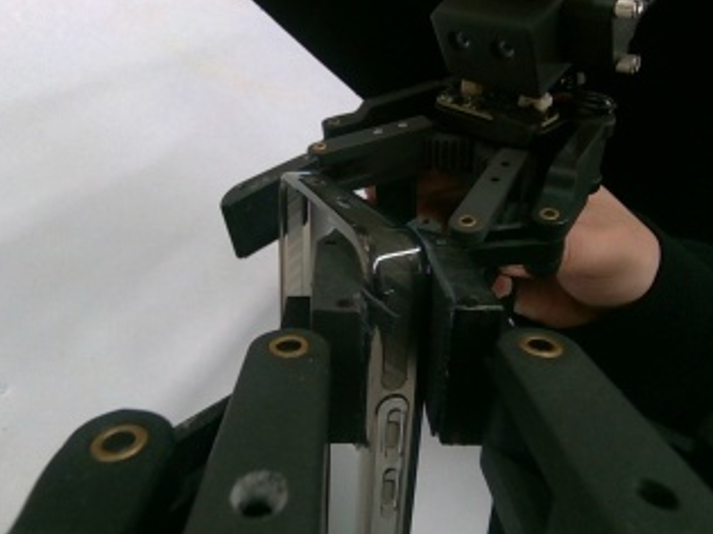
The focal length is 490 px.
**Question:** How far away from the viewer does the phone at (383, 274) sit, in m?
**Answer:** 0.089 m from the camera.

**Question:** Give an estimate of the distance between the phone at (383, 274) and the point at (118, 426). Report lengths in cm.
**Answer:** approx 4.9 cm

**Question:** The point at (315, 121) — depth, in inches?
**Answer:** It's about 16.6 in away.

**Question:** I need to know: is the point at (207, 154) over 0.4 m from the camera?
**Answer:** nope

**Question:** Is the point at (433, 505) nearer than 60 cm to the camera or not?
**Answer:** yep

